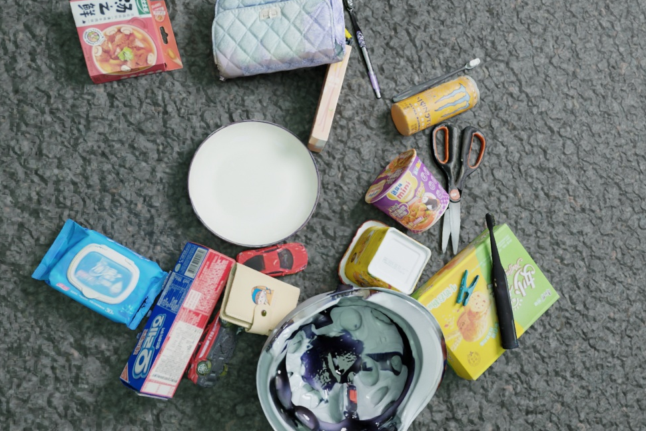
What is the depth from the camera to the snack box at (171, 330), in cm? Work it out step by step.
Opposite edges: (211, 248), (140, 395)
True size across the view ≈ 22.6 cm
Apparent size = √((211 − 140)² + (395 − 248)²) = 163 px
Focal length ≈ 610 px
Distance = focal length × true size ÷ apparent size = 610 × 22.6 ÷ 163 = 84.6 cm
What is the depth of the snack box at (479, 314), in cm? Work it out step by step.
Opposite edges: (447, 362), (545, 275)
True size across the view ≈ 21.3 cm
Apparent size = √((545 − 447)² + (362 − 275)²) = 131 px
Distance = focal length × true size ÷ apparent size = 610 × 21.3 ÷ 131 = 99.2 cm
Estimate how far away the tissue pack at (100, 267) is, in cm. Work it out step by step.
Opposite edges: (50, 247), (153, 302)
True size across the view ≈ 16.0 cm
Apparent size = √((153 − 50)² + (302 − 247)²) = 117 px
Distance = focal length × true size ÷ apparent size = 610 × 16.0 ÷ 117 = 83.4 cm
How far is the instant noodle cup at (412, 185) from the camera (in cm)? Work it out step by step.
Opposite edges: (383, 170), (440, 218)
True size across the view ≈ 11.8 cm
Apparent size = √((440 − 383)² + (218 − 170)²) = 75 px
Distance = focal length × true size ÷ apparent size = 610 × 11.8 ÷ 75 = 96.0 cm
